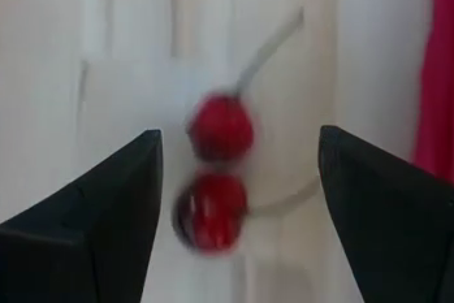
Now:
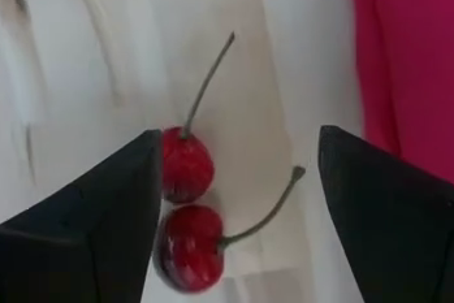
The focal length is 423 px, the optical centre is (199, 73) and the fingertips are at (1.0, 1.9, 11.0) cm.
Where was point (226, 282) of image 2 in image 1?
[237, 259]
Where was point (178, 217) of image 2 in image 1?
[207, 177]
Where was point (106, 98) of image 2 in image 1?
[165, 47]
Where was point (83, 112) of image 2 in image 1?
[141, 57]
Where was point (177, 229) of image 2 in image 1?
[203, 188]
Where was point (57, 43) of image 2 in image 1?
out of view
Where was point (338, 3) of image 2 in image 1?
[416, 6]
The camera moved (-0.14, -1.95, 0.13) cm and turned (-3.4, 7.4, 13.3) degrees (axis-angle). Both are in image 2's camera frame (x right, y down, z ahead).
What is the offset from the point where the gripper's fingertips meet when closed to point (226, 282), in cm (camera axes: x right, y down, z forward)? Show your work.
Same point in image 1: (237, 259)
Lens distortion: small
With the camera's turn undone = (237, 259) rotated by (3.4, -7.4, -13.3) degrees = (220, 221)
Parallax in y = 221 − 282 = -61 px
Pixels from centre = 221 − 73 = 148 px
Depth = (focal length × move down − pixels from centre × move ahead) / parallax = (423 × (-1.95) − 148 × 0.13) / (-61) = (-824.85 − 19.24) / (-61) = -844.09 / (-61) = 13.8 cm
Right of the camera = (x − centre x) × depth / focal length = (226 − 199) × 13.8 / 423 = 0.9 cm
Down from the camera = (y − centre y) × depth / focal length = (282 − 73) × 13.8 / 423 = 6.8 cm
Offset = (right, down, depth) − fingertips = (0.9, 6.8, 13.8) − (1.0, 1.9, 11.0) = (-0.1, 4.9, 2.8) cm
If I closed now, would that point be between the fingertips? no
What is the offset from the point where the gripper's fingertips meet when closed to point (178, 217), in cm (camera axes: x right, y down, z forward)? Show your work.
Same point in image 1: (207, 177)
Lens distortion: small
With the camera's turn undone = (207, 177) rotated by (3.4, -7.4, -13.3) degrees = (174, 153)
Parallax in y = 153 − 217 = -64 px
Pixels from centre = 153 − 73 = 80 px
Depth = (focal length × move down − pixels from centre × move ahead) / parallax = (423 × (-1.95) − 80 × 0.13) / (-64) = (-824.85 − 10.4) / (-64) = -835.25 / (-64) = 13.1 cm
Right of the camera = (x − centre x) × depth / focal length = (178 − 199) × 13.1 / 423 = -0.7 cm
Down from the camera = (y − centre y) × depth / focal length = (217 − 73) × 13.1 / 423 = 4.5 cm
Offset = (right, down, depth) − fingertips = (-0.7, 4.5, 13.1) − (1.0, 1.9, 11.0) = (-1.7, 2.6, 2.1) cm
If I closed now, would that point be between the fingertips? no
